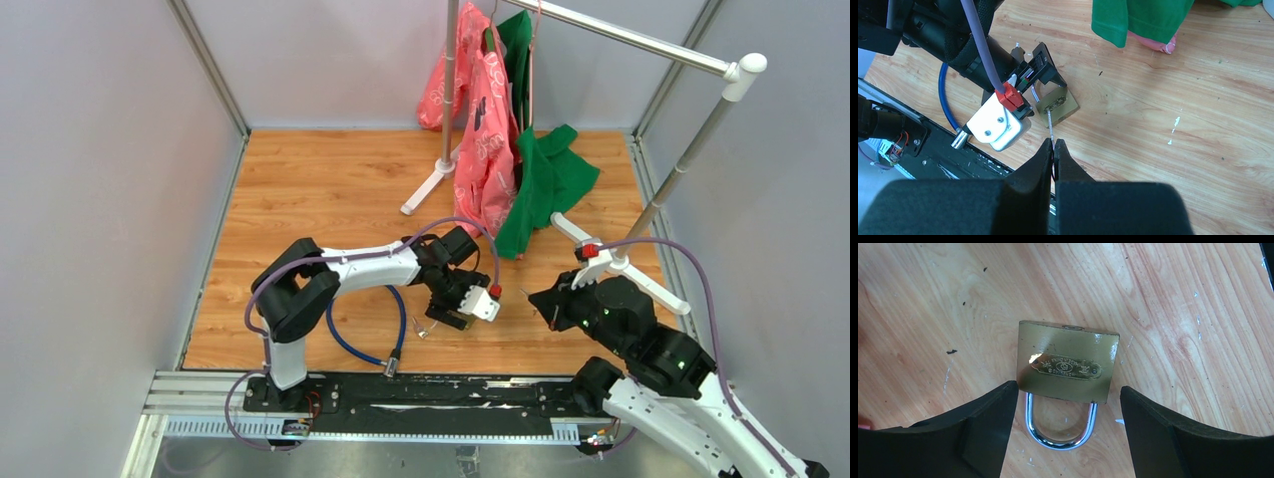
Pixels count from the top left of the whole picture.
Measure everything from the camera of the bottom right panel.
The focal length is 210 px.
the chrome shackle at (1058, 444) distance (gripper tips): 0.057 meters
